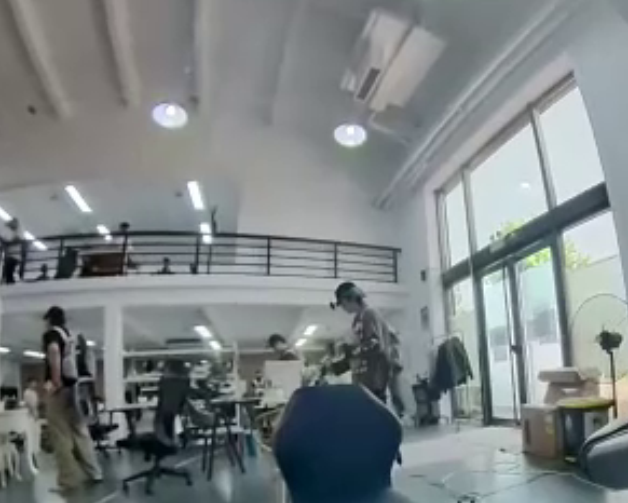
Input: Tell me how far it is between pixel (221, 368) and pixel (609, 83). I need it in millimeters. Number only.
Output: 6743
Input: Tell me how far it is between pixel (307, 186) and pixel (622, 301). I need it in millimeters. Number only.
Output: 5936
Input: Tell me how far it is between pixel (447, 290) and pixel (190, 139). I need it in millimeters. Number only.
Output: 5829
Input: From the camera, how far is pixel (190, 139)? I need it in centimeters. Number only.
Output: 714.1
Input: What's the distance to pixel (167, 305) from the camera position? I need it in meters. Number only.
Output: 5.854
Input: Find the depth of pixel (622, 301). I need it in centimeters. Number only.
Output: 209.5
